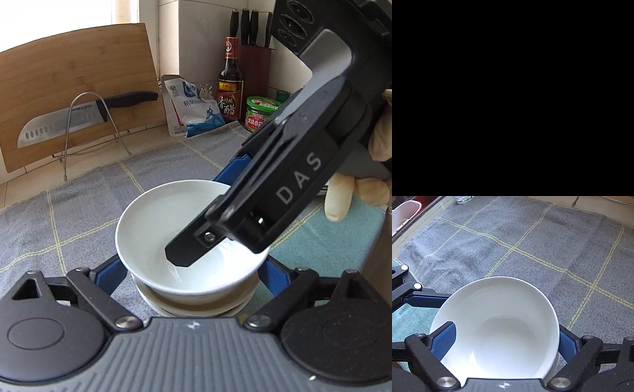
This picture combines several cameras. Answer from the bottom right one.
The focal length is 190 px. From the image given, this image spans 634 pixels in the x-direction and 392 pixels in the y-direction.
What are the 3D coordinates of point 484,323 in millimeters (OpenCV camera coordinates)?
(-25, 25, 167)

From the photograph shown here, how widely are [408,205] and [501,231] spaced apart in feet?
1.547

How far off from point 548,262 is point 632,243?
151 mm

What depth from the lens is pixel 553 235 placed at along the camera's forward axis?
321 millimetres

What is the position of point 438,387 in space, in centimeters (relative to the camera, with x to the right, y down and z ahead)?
(-2.2, 2.9, 5.3)

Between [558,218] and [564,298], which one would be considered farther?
[558,218]

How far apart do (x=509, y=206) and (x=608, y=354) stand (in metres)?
0.387

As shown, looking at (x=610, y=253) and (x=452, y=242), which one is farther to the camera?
(x=452, y=242)

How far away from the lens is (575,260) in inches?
11.13

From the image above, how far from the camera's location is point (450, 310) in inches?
6.22

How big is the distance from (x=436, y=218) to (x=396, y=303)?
1.209 feet

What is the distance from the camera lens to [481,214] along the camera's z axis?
400 millimetres

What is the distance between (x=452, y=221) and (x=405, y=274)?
291mm

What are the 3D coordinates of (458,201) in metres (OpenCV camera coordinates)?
(-0.138, -0.239, 0.448)

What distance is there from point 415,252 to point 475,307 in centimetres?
29.7

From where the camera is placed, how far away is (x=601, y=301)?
24.3 cm

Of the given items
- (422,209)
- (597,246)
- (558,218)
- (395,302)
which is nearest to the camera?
(395,302)

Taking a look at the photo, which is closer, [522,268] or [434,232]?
[522,268]

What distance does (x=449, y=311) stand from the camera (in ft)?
0.516

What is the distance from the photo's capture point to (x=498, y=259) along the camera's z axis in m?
0.318

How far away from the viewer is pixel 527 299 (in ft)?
0.476

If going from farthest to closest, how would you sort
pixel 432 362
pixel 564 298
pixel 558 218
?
1. pixel 558 218
2. pixel 564 298
3. pixel 432 362

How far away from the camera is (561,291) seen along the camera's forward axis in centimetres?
26.2
